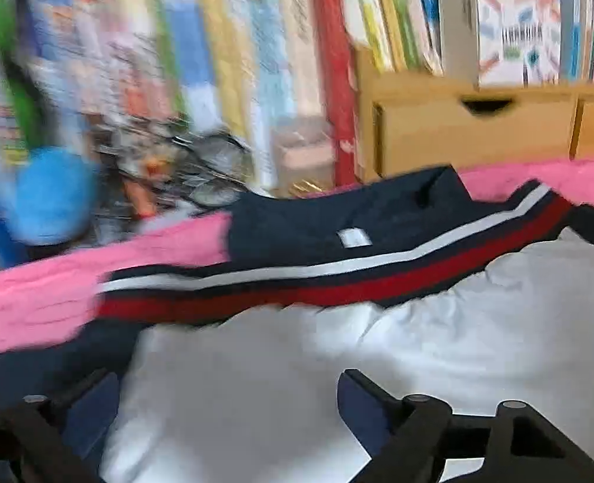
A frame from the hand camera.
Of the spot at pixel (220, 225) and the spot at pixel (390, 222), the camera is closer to the spot at pixel (390, 222).
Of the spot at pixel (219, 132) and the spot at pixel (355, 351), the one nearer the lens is the spot at pixel (355, 351).
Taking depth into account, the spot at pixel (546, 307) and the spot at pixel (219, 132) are 28.2 centimeters apart.
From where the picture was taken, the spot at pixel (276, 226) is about 26.7 centimeters away.
